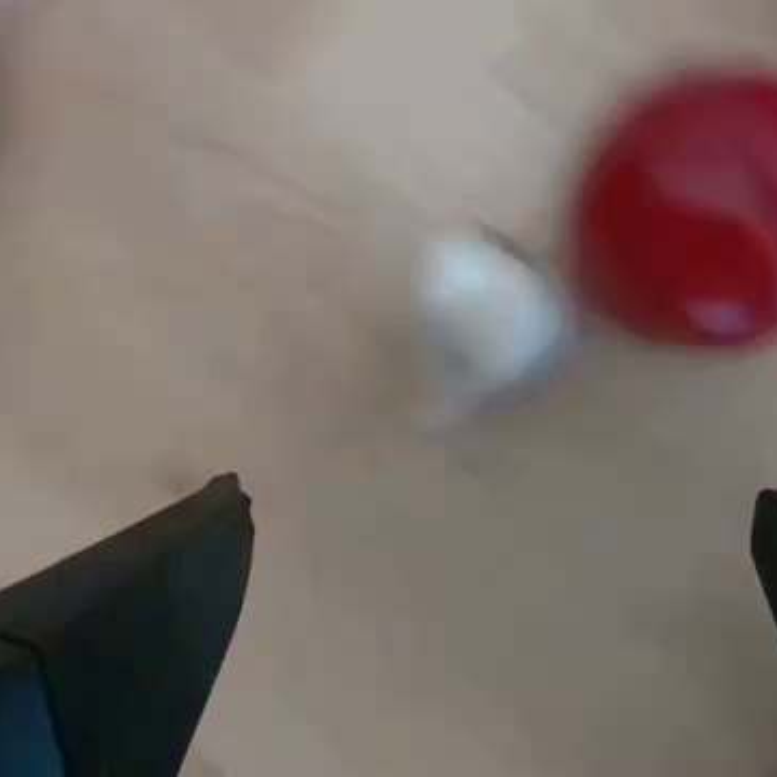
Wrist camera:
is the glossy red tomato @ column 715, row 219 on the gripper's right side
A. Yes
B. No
A. Yes

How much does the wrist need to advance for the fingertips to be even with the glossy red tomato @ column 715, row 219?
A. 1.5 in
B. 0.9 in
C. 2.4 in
C. 2.4 in

